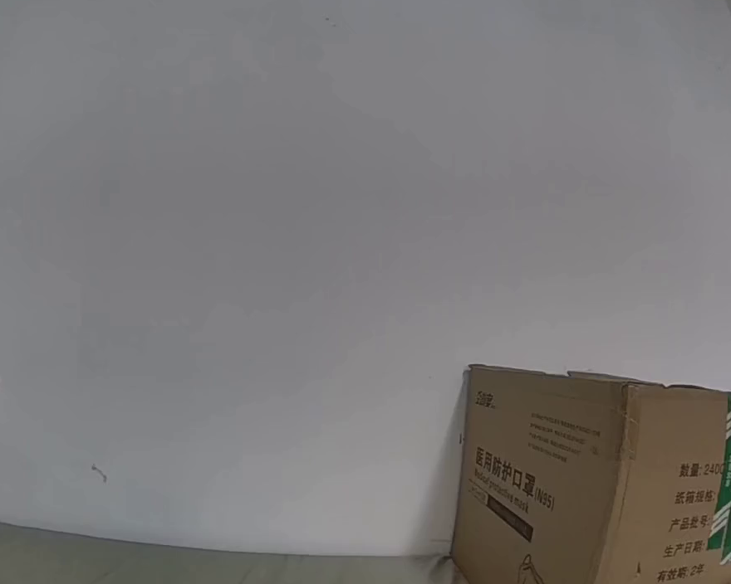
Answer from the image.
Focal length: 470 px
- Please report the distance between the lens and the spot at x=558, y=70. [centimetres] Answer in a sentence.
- From the viewpoint of this photo, the spot at x=558, y=70 is 134.0 cm away.
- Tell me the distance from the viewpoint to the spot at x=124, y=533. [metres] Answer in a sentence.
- In this image, the depth of the spot at x=124, y=533 is roughly 0.983 m.
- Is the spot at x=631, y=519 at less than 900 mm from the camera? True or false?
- True.
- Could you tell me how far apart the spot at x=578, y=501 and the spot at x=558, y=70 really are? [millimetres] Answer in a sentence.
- The estimated distance from the spot at x=558, y=70 to the spot at x=578, y=501 is 1265 mm.
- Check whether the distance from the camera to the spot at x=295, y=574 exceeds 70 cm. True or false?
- True.
